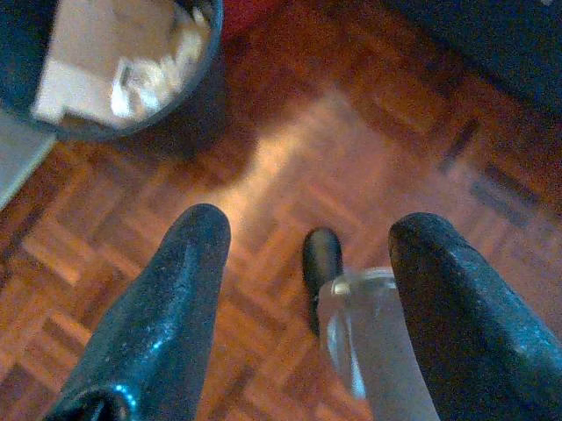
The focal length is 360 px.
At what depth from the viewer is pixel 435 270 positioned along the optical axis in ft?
0.25

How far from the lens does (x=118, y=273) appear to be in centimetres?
64.2

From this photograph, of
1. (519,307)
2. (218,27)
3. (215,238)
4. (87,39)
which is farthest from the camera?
(87,39)

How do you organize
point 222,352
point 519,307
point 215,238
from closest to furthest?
point 519,307 < point 215,238 < point 222,352

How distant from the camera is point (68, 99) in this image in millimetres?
441

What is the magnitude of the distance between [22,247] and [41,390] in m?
0.26

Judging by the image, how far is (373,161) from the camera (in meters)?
0.66

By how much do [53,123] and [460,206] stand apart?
2.149 feet

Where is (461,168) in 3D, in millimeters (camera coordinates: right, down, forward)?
(334, -77, 657)

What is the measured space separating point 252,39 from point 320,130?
219 millimetres

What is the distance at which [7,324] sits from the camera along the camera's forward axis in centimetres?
63.1

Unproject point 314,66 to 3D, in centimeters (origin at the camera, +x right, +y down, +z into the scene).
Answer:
(6.1, -27.4, 67.1)

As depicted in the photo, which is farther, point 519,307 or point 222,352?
point 222,352

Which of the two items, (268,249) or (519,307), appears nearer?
(519,307)

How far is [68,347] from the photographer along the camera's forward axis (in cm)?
62.8

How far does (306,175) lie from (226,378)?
392 millimetres

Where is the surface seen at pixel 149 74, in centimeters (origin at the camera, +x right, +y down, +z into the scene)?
(-18.6, -18.9, 49.2)

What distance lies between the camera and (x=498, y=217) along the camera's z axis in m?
0.65

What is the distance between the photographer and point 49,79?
0.43m

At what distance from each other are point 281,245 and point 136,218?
271mm

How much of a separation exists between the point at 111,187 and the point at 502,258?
0.73 metres

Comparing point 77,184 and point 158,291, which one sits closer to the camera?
point 158,291

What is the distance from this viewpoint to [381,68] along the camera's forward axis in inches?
26.39
